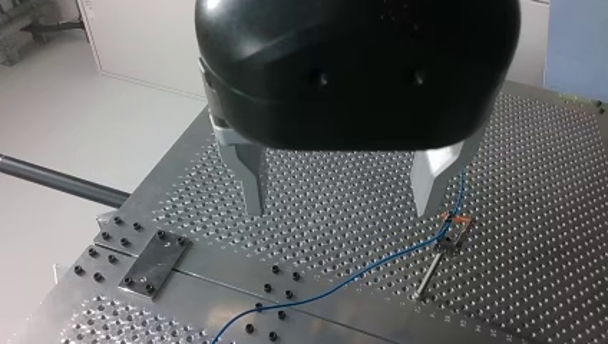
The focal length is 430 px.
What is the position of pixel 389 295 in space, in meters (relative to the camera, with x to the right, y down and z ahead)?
(0.109, 0.149, 0.589)

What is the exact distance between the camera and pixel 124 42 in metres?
1.860

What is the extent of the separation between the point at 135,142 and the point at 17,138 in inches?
17.62

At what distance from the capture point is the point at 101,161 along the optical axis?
162.3 centimetres

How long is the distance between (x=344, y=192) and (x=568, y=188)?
40.3 centimetres

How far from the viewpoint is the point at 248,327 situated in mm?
541

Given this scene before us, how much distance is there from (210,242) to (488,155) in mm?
532

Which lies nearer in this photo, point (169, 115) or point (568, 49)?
point (568, 49)

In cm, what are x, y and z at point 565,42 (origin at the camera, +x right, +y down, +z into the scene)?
(67.3, -37.6, 114.4)

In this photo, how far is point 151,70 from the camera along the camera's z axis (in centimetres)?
192.0

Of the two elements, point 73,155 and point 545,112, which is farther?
point 73,155

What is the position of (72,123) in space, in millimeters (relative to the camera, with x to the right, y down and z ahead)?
(-949, -248, 1756)

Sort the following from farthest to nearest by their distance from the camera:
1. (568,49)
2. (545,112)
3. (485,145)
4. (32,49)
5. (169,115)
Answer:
(32,49), (169,115), (568,49), (545,112), (485,145)

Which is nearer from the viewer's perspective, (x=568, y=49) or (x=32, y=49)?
(x=568, y=49)

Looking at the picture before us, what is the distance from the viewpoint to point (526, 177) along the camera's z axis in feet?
2.568

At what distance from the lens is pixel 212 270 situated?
59.4 centimetres

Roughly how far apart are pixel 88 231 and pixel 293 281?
113.9cm

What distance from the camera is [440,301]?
59.0 cm

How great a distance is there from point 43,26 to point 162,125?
908 millimetres

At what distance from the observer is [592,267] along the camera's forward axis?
0.653 meters

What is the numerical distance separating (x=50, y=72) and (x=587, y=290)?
2194 millimetres

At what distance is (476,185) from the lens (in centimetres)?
75.7

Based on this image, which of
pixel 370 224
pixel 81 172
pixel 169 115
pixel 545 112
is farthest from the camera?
pixel 169 115
